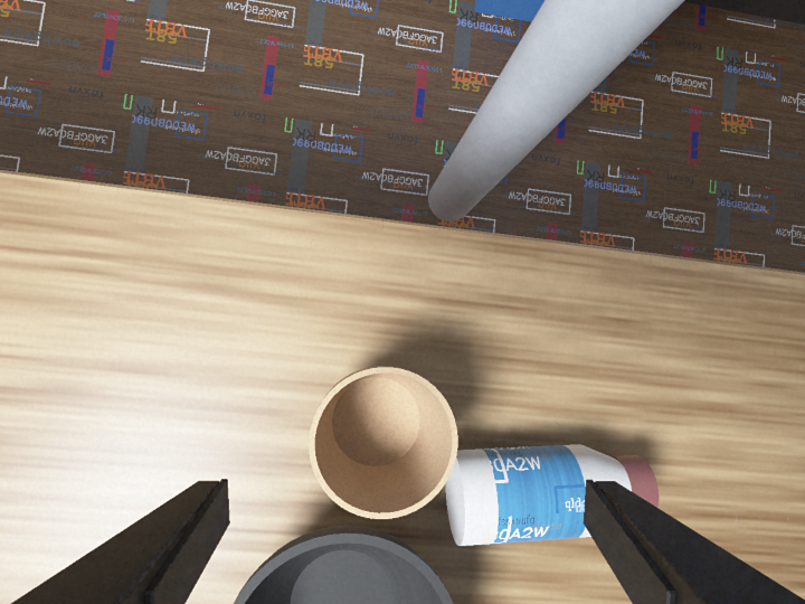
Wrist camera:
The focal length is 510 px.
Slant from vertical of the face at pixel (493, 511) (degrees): 88
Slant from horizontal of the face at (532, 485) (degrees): 25
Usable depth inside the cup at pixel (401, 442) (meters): 0.051
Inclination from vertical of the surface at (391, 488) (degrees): 7
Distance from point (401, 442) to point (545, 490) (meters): 0.073
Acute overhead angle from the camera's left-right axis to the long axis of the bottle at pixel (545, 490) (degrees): 1
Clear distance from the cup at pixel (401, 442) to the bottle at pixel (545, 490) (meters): 0.009
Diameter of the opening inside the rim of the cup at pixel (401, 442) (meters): 0.057
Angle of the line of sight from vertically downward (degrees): 8
